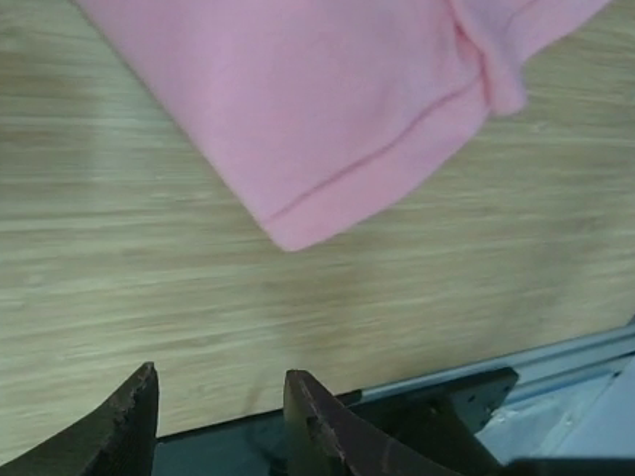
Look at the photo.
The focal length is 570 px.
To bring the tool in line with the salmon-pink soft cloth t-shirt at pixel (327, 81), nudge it right.
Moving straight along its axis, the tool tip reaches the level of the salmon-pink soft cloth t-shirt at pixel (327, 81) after 109 mm.
